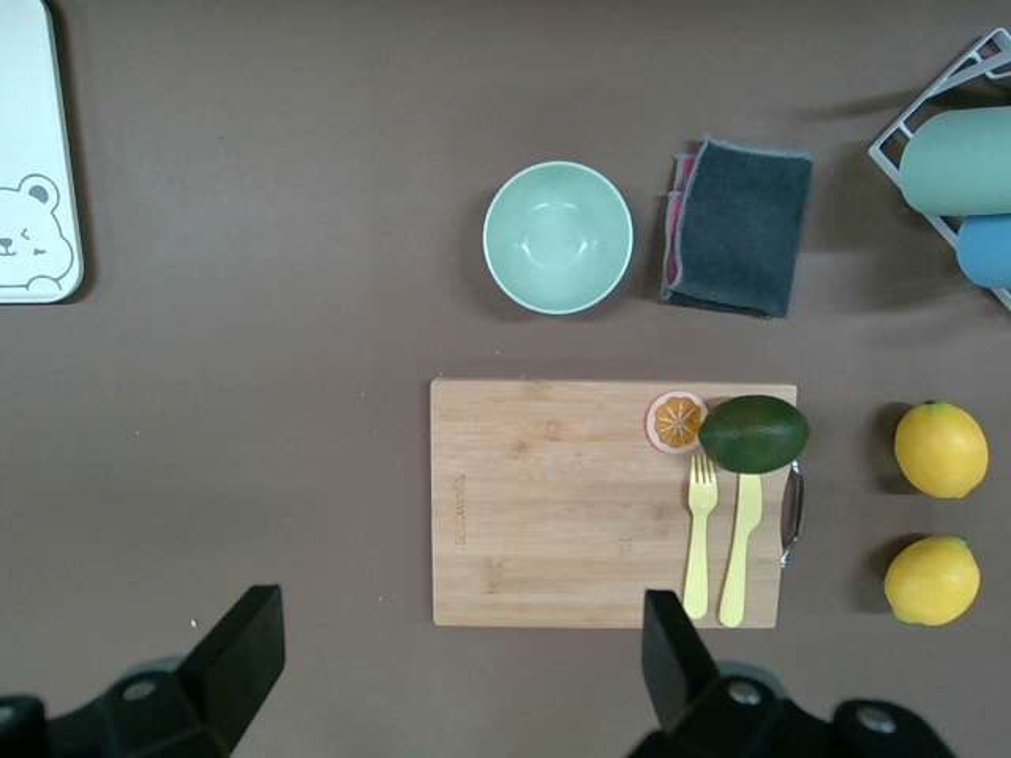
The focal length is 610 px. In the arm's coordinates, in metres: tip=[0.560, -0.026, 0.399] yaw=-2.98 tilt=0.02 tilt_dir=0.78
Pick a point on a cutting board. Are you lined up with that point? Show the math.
Cutting board: at (563, 520)
Going straight down, the gripper lands at: (500, 392)
Error right in the picture ≈ 0.056 m
Error up in the picture ≈ -0.121 m
Picture right, in the arm's axes = (cos(yaw), sin(yaw)) = (cos(-2.98), sin(-2.98)) = (-0.987, -0.161)
Picture up, in the arm's axes = (-sin(yaw), cos(yaw)) = (0.161, -0.987)
Move = error right * picture right + error up * picture up = 0.056 * (-0.987, -0.161) + (-0.121) * (0.161, -0.987) = (-0.075, 0.110) m
New position = tip + move = (0.560, -0.026) + (-0.075, 0.110) = (0.485, 0.084) m
Distance to move = sqrt((-0.075)^2 + 0.110^2) = 0.133 m
Lined up (within 0.02 m)? 0.133 >= 0.02, so no
